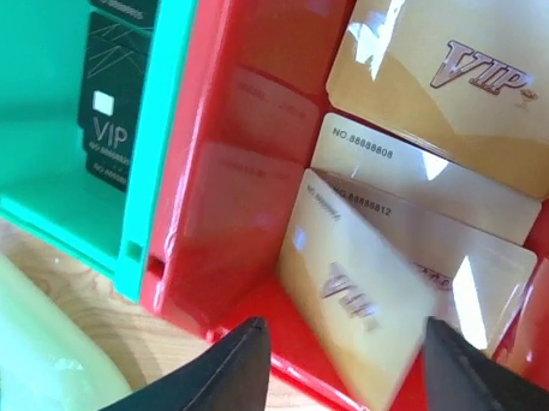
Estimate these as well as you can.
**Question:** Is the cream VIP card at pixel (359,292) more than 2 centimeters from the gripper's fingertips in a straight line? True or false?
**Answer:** true

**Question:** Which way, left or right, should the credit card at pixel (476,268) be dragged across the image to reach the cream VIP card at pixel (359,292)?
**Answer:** left

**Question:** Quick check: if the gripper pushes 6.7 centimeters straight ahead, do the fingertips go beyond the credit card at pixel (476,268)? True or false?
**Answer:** true

